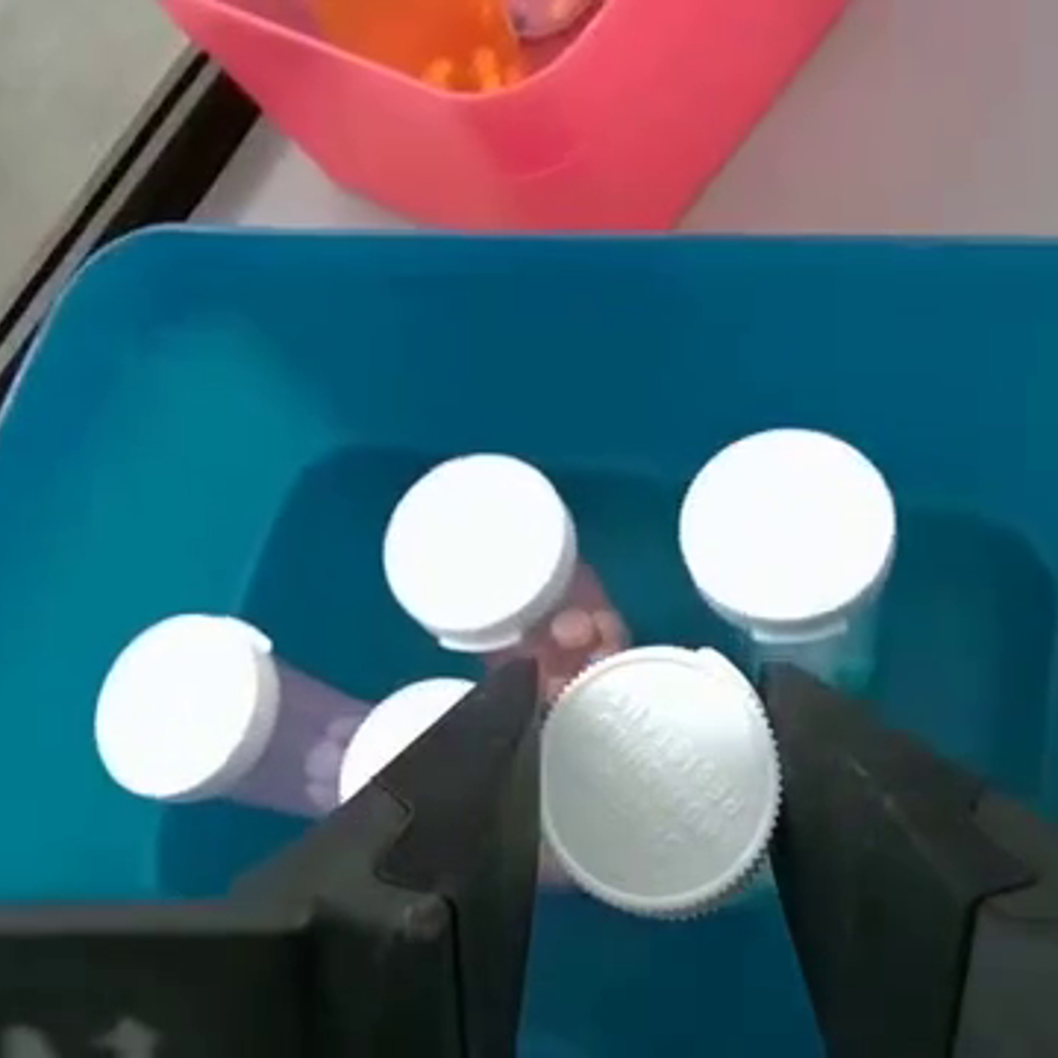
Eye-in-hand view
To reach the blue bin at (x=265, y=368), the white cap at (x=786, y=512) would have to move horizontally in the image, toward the left.
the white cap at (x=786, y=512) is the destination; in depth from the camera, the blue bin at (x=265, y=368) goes closer
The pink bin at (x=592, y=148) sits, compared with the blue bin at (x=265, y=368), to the right in the photo.
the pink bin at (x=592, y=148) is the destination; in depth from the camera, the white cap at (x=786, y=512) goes farther
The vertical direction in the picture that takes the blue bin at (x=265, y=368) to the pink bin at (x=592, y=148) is up.
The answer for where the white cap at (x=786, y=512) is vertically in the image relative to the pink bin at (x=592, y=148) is down.
